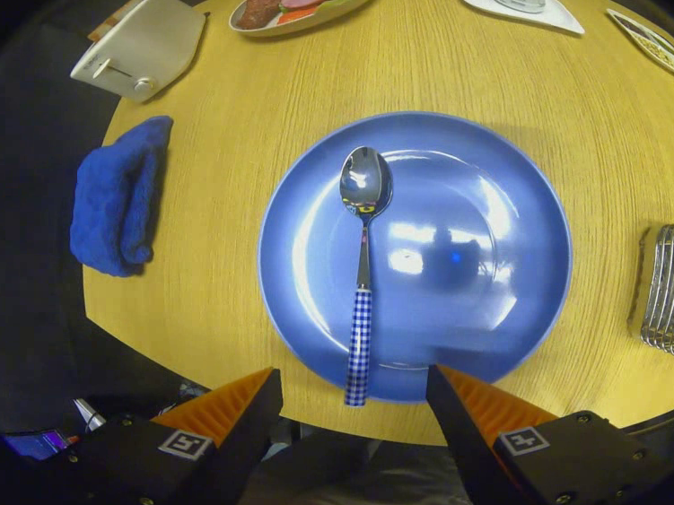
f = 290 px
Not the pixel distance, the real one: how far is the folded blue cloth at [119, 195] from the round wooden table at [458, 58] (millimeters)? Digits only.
355
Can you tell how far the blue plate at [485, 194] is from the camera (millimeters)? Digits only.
175
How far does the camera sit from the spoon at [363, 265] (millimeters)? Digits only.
194
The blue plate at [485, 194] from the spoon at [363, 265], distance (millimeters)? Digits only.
100
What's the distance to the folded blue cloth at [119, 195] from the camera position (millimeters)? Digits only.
242
